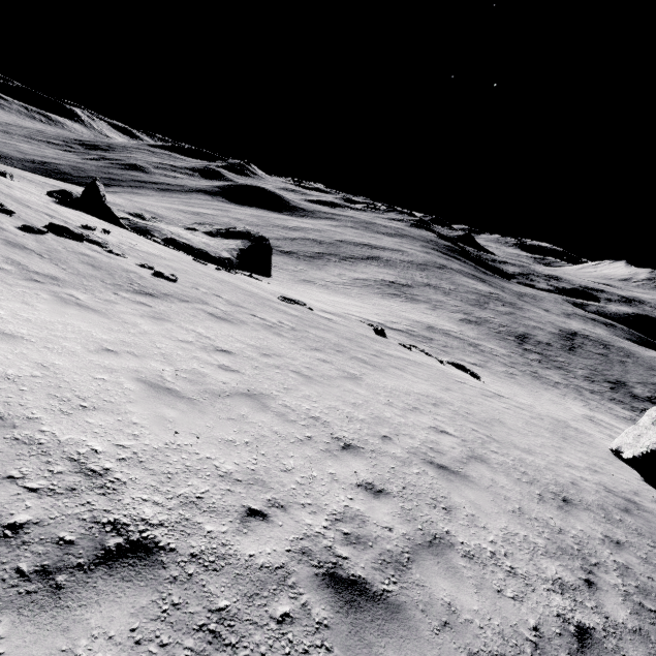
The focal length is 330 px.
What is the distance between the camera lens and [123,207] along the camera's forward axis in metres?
61.1

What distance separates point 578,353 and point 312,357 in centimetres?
5119

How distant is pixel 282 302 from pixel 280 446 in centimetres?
1460

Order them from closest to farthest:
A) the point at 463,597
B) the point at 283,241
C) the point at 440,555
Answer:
the point at 463,597 → the point at 440,555 → the point at 283,241

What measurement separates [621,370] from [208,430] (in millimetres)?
58432

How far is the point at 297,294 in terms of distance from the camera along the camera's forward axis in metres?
28.8

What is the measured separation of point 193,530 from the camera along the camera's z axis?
3.38 m

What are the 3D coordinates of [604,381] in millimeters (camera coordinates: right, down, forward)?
(33217, 6445, 39768)

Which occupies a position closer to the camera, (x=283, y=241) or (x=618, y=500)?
(x=618, y=500)

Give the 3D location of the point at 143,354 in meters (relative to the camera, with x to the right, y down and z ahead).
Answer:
(-3.67, 0.53, 6.55)

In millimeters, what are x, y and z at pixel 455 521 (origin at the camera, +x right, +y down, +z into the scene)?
(2198, 3346, 5737)

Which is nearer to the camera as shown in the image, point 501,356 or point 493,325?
point 501,356

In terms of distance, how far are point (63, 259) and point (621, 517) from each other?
1728 centimetres

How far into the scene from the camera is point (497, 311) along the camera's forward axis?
58.2 m

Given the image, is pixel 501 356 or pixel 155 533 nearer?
pixel 155 533

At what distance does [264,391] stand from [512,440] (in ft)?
27.1

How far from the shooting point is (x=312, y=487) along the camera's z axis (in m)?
5.11

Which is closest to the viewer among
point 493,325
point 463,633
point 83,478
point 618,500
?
point 83,478

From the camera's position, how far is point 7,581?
2.36 m

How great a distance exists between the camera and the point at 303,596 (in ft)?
11.0

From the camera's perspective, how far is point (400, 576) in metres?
4.23

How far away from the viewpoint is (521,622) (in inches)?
171

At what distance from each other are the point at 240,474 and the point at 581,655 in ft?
16.4
